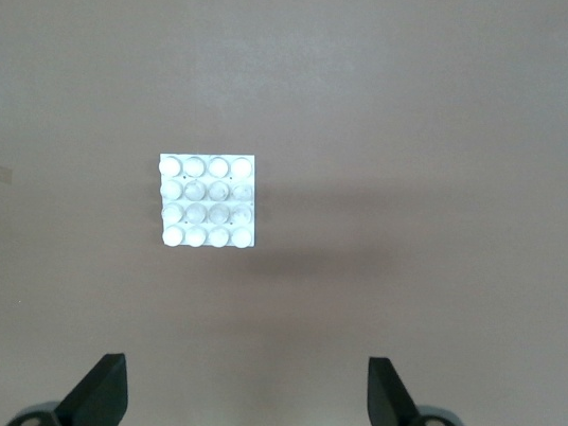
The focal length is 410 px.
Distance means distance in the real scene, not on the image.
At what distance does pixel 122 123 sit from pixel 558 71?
1.887ft

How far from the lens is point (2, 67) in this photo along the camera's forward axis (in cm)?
53.6

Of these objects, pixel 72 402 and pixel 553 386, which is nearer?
pixel 72 402

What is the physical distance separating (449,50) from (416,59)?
4.3cm

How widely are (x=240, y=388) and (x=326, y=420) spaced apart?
14.8 cm

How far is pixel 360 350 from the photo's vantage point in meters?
0.619

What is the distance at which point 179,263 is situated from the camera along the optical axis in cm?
59.5

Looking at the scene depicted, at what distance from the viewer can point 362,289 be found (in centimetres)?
59.8

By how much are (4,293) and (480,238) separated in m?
0.704

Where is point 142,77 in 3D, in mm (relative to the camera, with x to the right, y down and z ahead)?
(-187, -178, 537)

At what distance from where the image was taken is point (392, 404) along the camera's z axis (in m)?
0.116

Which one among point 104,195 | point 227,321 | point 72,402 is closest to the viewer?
point 72,402

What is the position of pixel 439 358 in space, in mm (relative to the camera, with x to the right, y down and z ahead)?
(235, 221, 620)

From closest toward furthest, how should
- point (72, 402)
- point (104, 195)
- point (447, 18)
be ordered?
point (72, 402) < point (447, 18) < point (104, 195)

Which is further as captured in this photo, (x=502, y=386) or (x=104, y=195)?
(x=502, y=386)

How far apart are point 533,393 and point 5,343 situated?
0.823 meters

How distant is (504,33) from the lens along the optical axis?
20.40 inches

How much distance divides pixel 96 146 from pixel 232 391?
0.419 m

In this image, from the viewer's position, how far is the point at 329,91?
0.538 m

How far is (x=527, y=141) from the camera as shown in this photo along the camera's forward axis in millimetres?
548

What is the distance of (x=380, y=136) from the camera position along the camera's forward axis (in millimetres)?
549

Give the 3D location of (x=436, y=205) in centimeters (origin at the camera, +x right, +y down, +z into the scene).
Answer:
(21.0, -1.1, 56.9)

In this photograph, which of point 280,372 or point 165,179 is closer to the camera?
point 165,179
